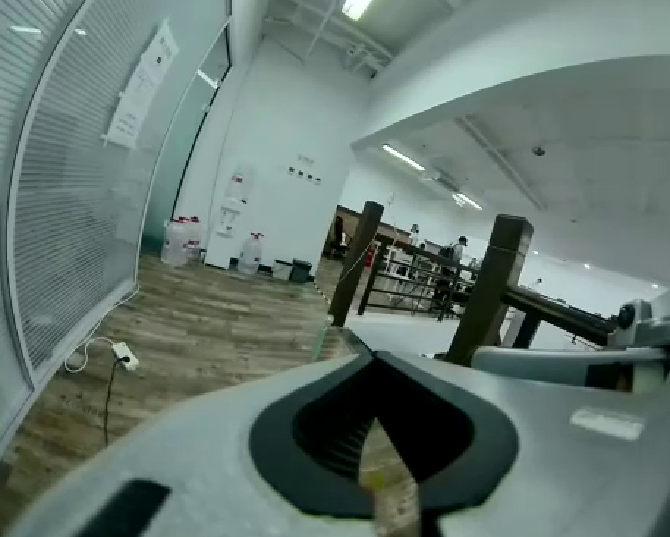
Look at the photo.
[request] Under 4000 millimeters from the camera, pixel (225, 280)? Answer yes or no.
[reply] yes
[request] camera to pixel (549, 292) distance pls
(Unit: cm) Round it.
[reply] Pixel (549, 292) sits about 392 centimeters away.
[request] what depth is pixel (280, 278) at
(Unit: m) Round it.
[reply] It's roughly 3.15 meters from the lens.
